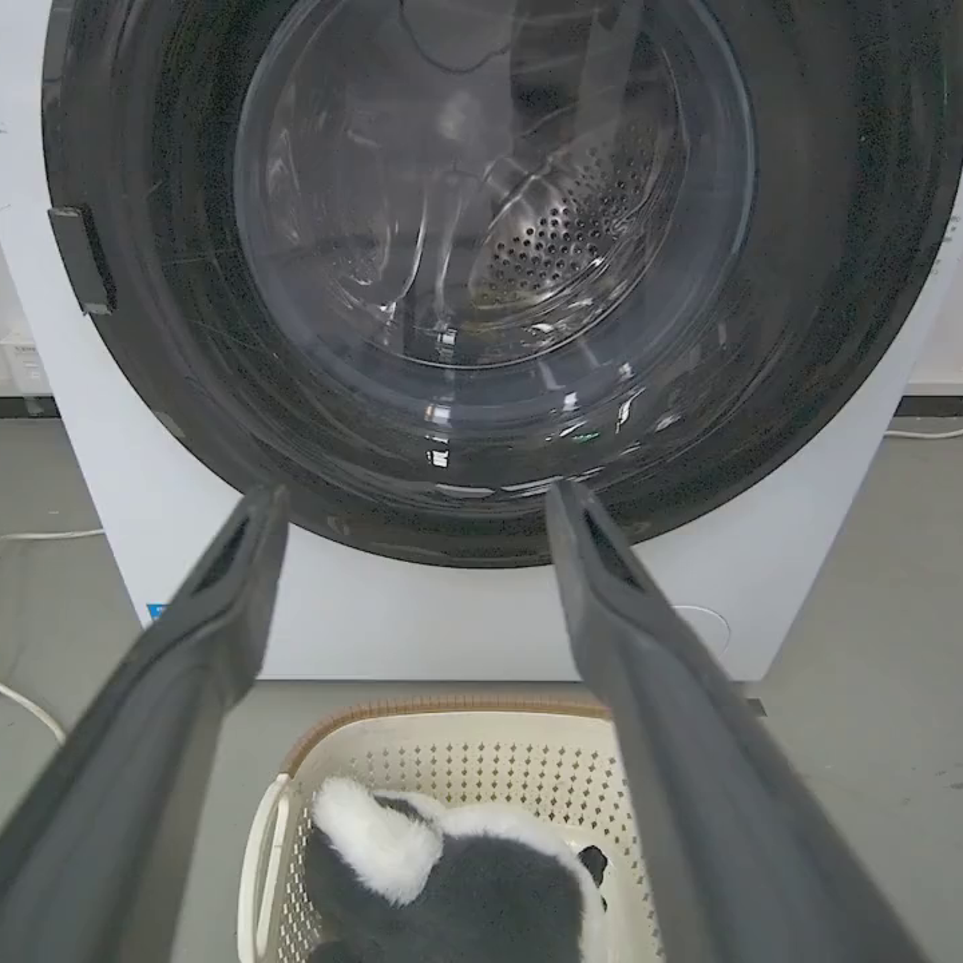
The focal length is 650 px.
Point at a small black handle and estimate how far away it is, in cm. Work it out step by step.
Position in the image: (82, 258)
Edges: (65, 207), (102, 313)
Size in pixels = √((102 - 65)² + (313 - 207)²) = 112 px
Real size ≈ 6.0 cm
Distance from the camera = focal length × real size / size in pixels = 650 × 6.0 / 112 = 34.8 cm
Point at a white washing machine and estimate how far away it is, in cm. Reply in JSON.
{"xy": [413, 617], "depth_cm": 59.3}
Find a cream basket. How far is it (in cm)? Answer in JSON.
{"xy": [454, 737], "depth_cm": 51.1}
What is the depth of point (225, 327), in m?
0.411
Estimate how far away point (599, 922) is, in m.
0.415
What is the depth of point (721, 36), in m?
0.339
